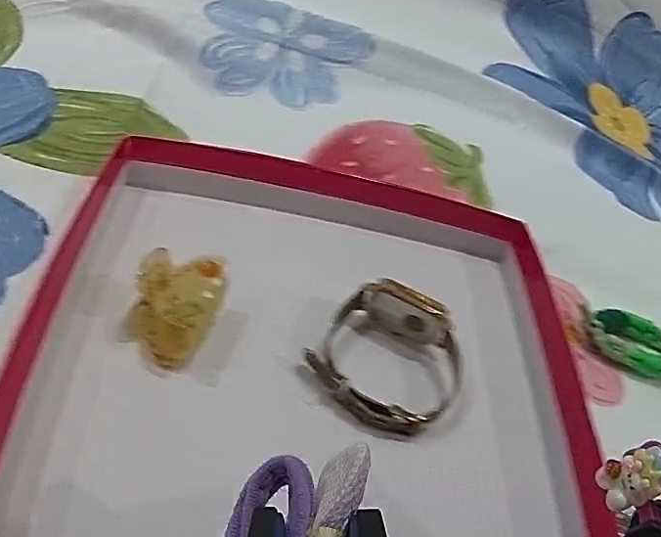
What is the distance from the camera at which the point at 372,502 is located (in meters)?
0.200

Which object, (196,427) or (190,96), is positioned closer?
(196,427)

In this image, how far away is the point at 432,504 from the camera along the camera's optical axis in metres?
0.206

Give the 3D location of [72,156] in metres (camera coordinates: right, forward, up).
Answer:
(-0.126, 0.278, 0.059)

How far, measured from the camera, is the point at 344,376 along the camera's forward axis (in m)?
0.237

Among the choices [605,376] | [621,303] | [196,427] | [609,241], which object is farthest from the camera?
[609,241]

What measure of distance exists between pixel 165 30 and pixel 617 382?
335 mm

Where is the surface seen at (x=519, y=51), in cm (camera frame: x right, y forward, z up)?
(16.2, 48.5, 19.3)

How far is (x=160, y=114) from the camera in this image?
1.076 ft

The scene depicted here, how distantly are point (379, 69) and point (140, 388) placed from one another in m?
0.282

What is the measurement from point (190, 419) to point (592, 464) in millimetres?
153

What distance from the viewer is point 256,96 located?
0.368 metres

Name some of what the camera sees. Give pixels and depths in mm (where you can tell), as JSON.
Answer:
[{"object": "metal-band watch", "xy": [386, 358]}, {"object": "green bracelet", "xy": [640, 338]}, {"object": "red-rimmed tray", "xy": [572, 407], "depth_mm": 232}]

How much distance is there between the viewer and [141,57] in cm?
34.8

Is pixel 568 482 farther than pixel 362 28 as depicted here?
No

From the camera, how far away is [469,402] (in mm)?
249

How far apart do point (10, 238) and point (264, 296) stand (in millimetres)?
114

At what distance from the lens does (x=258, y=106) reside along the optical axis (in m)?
0.364
